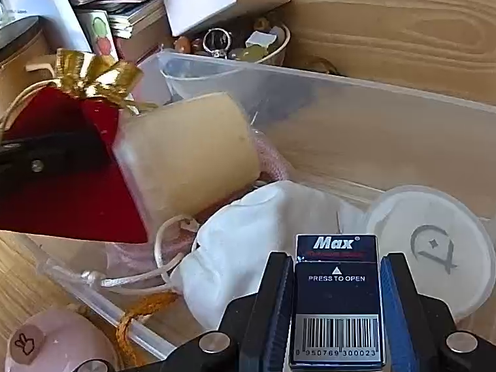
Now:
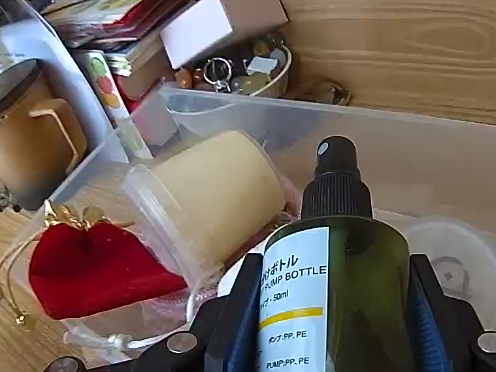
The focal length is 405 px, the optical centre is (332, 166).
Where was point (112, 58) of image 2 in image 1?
[115, 20]
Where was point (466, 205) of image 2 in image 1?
[452, 186]
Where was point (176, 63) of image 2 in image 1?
[177, 31]
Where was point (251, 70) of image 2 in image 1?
[250, 42]
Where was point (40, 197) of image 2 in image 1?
hidden
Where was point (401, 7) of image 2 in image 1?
out of view
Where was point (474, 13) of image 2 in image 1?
[472, 7]
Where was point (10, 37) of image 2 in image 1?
out of view
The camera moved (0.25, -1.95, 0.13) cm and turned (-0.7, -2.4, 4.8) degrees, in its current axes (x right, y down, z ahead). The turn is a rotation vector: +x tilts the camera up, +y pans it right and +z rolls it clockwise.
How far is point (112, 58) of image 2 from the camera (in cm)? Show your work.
Same point in image 1: (115, 20)
Lens distortion: too large to triangulate
Depth by eye ≈ 26.8 cm
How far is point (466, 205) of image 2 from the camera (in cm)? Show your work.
Same point in image 1: (452, 186)
Lens distortion: too large to triangulate
Depth by eye ≈ 21.8 cm
